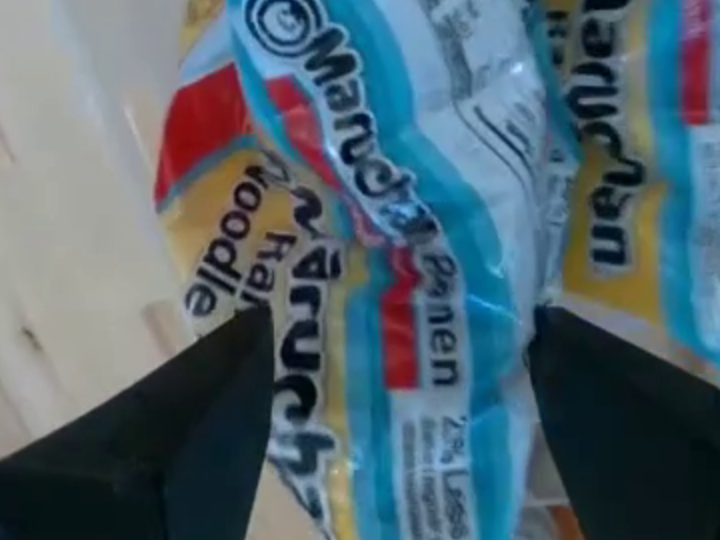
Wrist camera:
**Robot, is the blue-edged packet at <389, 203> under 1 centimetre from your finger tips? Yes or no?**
No

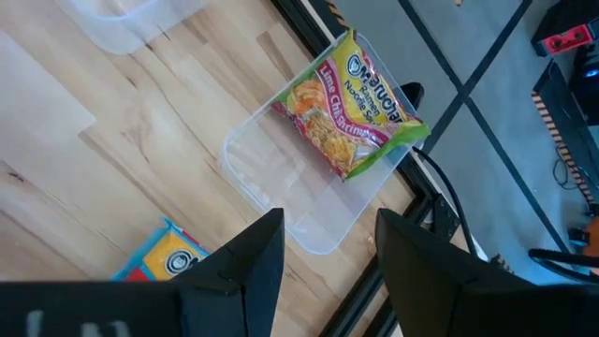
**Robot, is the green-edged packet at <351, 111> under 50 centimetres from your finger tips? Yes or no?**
Yes

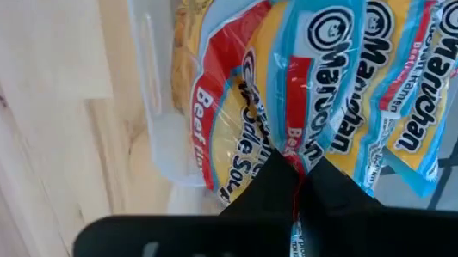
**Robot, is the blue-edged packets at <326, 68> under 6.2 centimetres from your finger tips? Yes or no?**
Yes

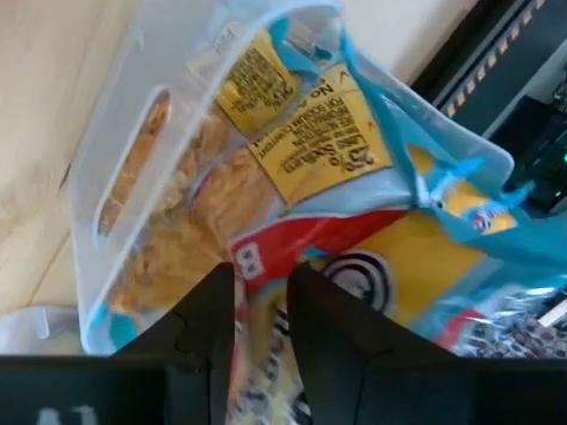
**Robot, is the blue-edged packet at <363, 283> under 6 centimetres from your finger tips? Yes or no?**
Yes

